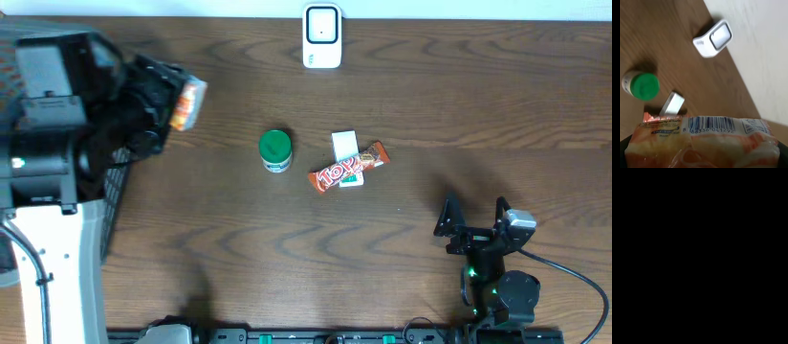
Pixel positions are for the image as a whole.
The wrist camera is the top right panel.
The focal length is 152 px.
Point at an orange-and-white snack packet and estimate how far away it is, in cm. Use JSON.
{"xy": [702, 142], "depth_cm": 6.9}
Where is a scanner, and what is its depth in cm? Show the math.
Location: (713, 38)
Endpoints: (698, 51), (730, 29)
Apparent size = √((730 − 698)² + (51 − 29)²) = 39 px
Physical size ≈ 13.9 cm
Distance = focal length × physical size / apparent size = 152 × 13.9 / 39 = 54.2 cm
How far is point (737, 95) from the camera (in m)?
0.838
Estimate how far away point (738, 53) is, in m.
0.692
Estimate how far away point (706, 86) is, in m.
0.641
